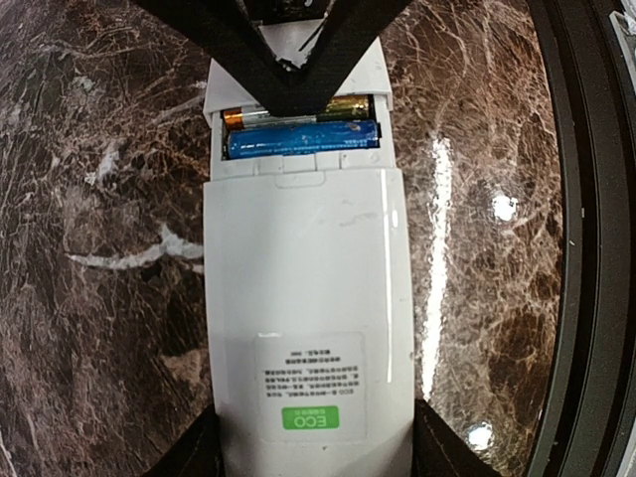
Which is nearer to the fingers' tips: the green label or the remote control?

green label

